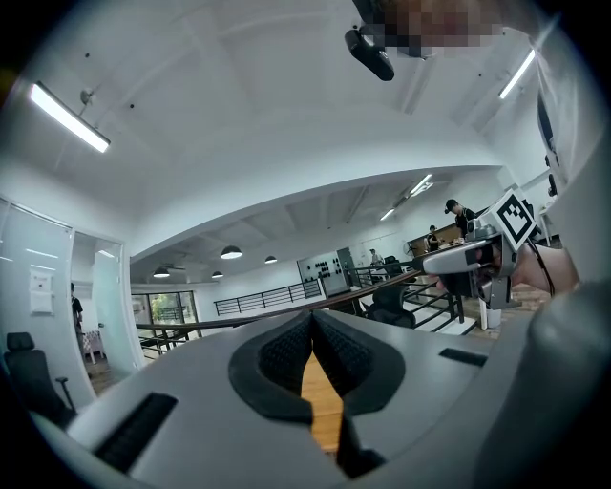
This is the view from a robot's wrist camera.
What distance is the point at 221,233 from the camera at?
Around 466.5 cm
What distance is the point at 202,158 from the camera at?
Around 189.3 cm
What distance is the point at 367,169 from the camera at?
Around 163.0 cm
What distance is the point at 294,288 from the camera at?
Around 727.2 cm
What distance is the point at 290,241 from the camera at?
Around 766.6 cm
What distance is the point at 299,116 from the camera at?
Around 188.5 cm
